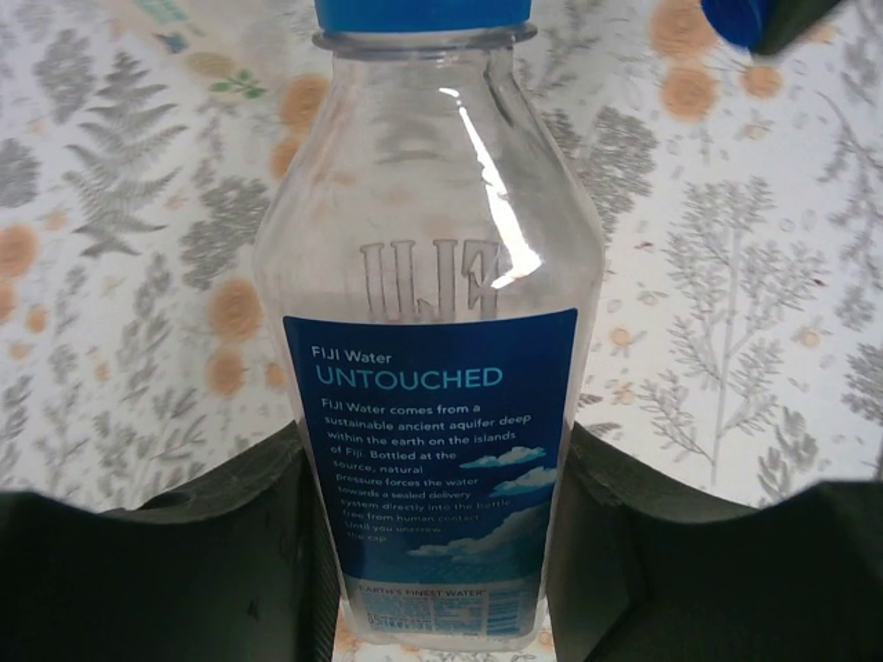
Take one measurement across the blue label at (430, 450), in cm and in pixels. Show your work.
Real span ≈ 4.0 cm
Endpoints: (312, 453), (559, 447)
Span in the image = √((559 − 312)² + (453 − 447)²) = 247 px
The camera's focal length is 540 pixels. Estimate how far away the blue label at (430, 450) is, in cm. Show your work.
Distance from the camera = focal length × real span ÷ span in the image = 540 × 4.0 ÷ 247 = 8.7 cm
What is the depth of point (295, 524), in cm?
8.4
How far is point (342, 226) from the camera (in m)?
0.07
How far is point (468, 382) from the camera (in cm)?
7.7
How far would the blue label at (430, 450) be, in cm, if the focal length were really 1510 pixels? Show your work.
Distance from the camera = focal length × real span ÷ span in the image = 1510 × 4.0 ÷ 247 = 24.5 cm
